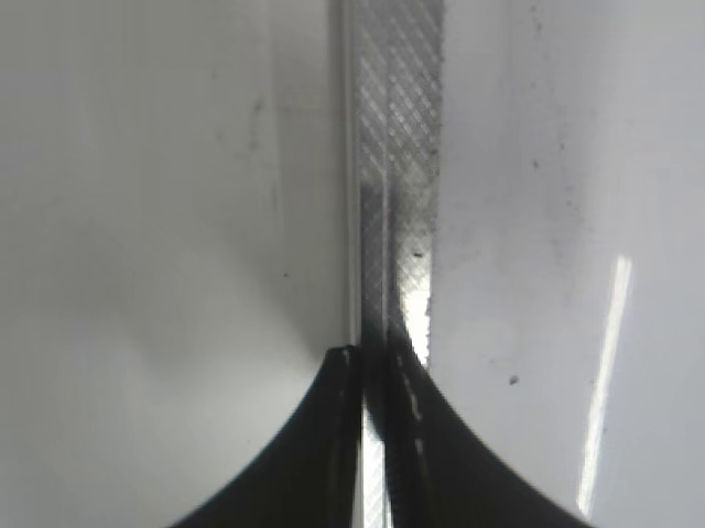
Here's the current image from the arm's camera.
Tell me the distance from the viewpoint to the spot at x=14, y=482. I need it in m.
0.122 meters
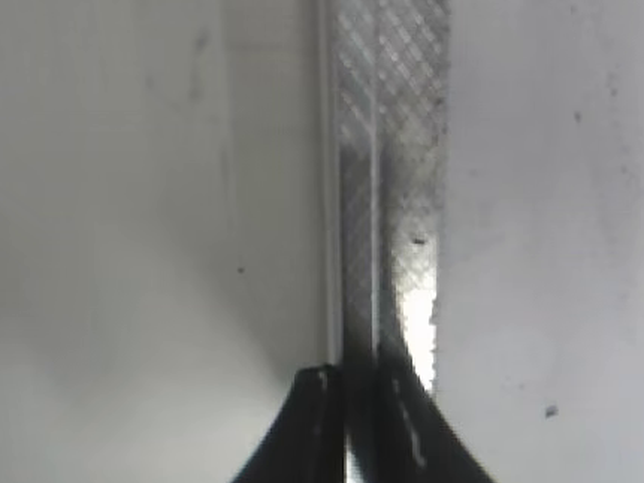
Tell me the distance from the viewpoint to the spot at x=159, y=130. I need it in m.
0.106 meters
